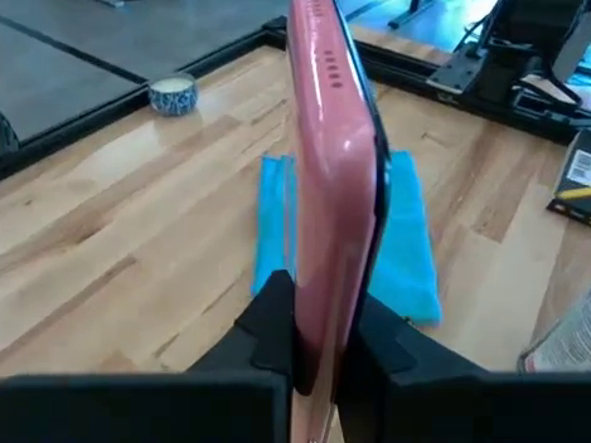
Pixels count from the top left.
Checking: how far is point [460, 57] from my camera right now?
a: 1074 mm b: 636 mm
b
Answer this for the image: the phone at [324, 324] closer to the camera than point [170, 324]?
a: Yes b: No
a
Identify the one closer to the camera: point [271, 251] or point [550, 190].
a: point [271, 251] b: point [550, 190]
a
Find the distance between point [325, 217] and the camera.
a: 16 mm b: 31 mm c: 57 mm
c
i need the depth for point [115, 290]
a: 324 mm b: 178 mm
a
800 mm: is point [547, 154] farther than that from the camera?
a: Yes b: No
b
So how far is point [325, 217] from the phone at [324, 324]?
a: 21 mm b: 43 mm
a
